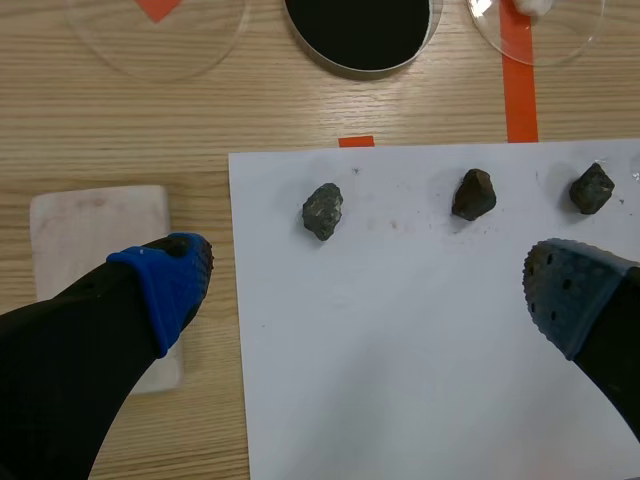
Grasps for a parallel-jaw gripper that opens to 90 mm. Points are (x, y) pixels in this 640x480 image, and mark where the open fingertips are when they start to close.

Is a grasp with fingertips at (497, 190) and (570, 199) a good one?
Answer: No

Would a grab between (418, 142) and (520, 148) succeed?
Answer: No

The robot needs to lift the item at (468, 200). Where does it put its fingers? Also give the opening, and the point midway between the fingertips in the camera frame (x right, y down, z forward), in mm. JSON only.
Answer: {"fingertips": [[438, 190], [502, 202]], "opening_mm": 40, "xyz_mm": [84, -29, 225]}

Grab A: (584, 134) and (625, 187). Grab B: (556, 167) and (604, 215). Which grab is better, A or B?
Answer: B

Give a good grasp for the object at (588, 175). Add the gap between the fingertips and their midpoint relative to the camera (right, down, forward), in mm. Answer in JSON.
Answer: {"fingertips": [[573, 150], [588, 232]], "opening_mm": 50, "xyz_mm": [155, -34, 235]}

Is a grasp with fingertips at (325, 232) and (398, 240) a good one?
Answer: No

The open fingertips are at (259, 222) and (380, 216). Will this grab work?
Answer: Yes

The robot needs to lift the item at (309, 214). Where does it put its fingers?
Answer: [[281, 209], [357, 214]]

